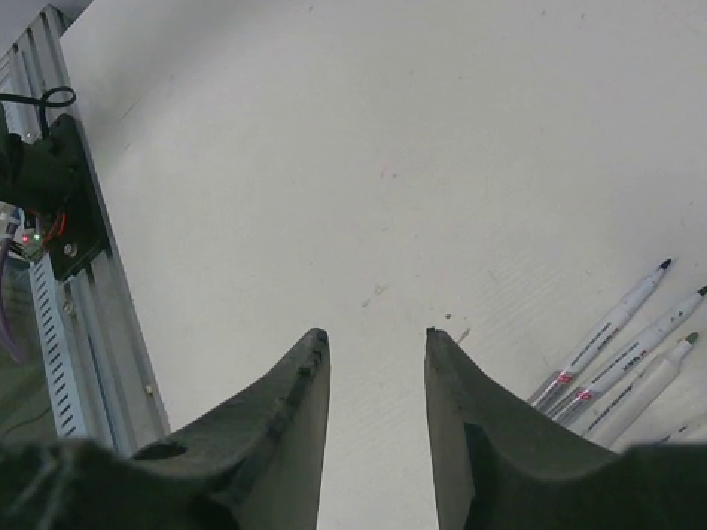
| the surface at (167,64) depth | 587 millimeters. |
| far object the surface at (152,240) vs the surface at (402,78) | The surface at (152,240). |
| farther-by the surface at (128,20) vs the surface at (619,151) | 324 millimeters. |
